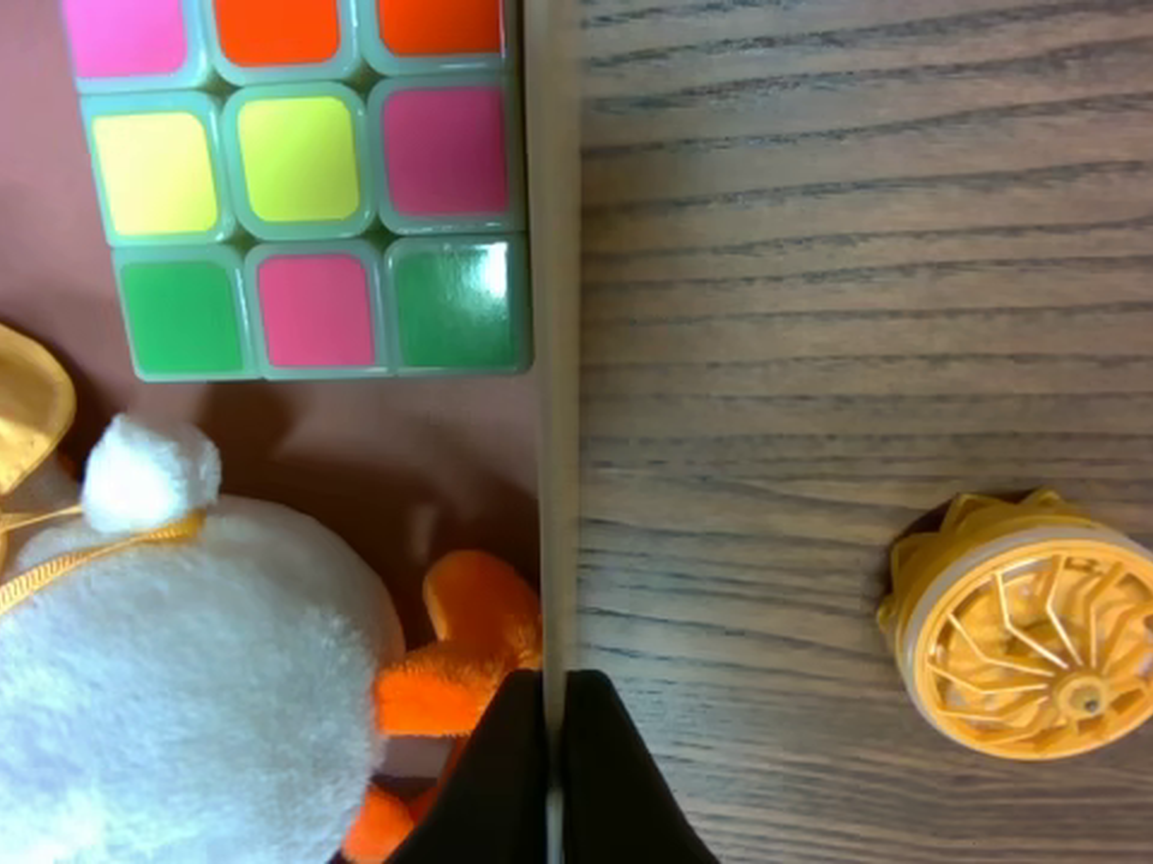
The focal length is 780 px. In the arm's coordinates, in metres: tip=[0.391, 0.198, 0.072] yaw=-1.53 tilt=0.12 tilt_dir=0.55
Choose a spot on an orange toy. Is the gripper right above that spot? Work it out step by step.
Orange toy: at (438, 685)
Going straight down, the gripper lands at: (567, 485)
Offset right in the image ≈ -0.023 m
Offset up in the image ≈ -0.029 m
Image right, in the arm's axes = (cos(yaw), sin(yaw)) = (cos(-1.53), sin(-1.53)) = (0.041, -0.999)
Image up, in the arm's axes = (-sin(yaw), cos(yaw)) = (0.999, 0.041)
Move = offset right × image right + offset up × image up = -0.023 × (0.041, -0.999) + (-0.029) × (0.999, 0.041) = (-0.030, 0.022) m
Goal = tip + move = (0.391, 0.198) + (-0.030, 0.022) = (0.361, 0.220) m
Distance to move = √((-0.030)² + 0.022²) = 0.037 m
Lined up (within 0.02 m)? 0.037 ≥ 0.02, so no
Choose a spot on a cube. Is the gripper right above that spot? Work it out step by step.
Cube: at (181, 284)
Going straight down, the gripper lands at: (567, 485)
Offset right in the image ≈ -0.055 m
Offset up in the image ≈ 0.046 m
Image right, in the arm's axes = (cos(yaw), sin(yaw)) = (cos(-1.53), sin(-1.53)) = (0.041, -0.999)
Image up, in the arm's axes = (-sin(yaw), cos(yaw)) = (0.999, 0.041)
Move = offset right × image right + offset up × image up = -0.055 × (0.041, -0.999) + 0.046 × (0.999, 0.041) = (0.044, 0.057) m
Goal = tip + move = (0.391, 0.198) + (0.044, 0.057) = (0.435, 0.255) m
Distance to move = √(0.044² + 0.057²) = 0.072 m
Lined up (within 0.02 m)? 0.072 ≥ 0.02, so no
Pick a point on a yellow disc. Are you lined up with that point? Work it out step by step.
Yellow disc: at (1036, 620)
Going straight down, the gripper lands at: (567, 485)
Offset right in the image ≈ 0.088 m
Offset up in the image ≈ -0.017 m
Image right, in the arm's axes = (cos(yaw), sin(yaw)) = (cos(-1.53), sin(-1.53)) = (0.041, -0.999)
Image up, in the arm's axes = (-sin(yaw), cos(yaw)) = (0.999, 0.041)
Move = offset right × image right + offset up × image up = 0.088 × (0.041, -0.999) + (-0.017) × (0.999, 0.041) = (-0.013, -0.089) m
Goal = tip + move = (0.391, 0.198) + (-0.013, -0.089) = (0.378, 0.109) m
Distance to move = √((-0.013)² + (-0.089)²) = 0.090 m
Lined up (within 0.02 m)? 0.090 ≥ 0.02, so no
